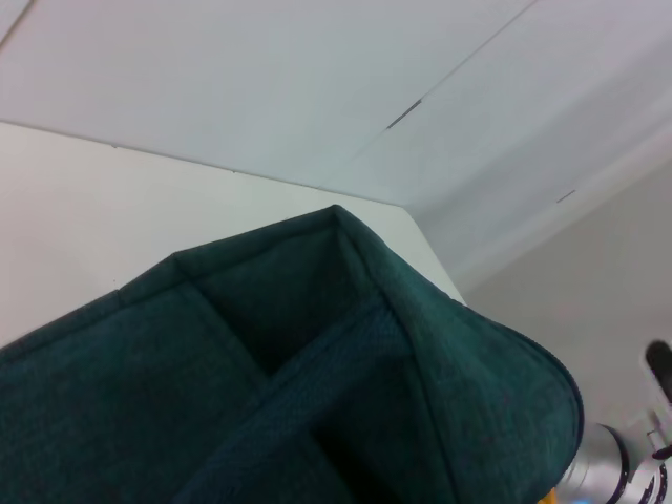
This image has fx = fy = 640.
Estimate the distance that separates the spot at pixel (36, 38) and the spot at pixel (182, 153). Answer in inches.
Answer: 6.6
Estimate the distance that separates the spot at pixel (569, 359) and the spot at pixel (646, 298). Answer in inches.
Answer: 7.7
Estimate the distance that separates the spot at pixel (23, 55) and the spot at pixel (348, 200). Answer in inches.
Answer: 16.5
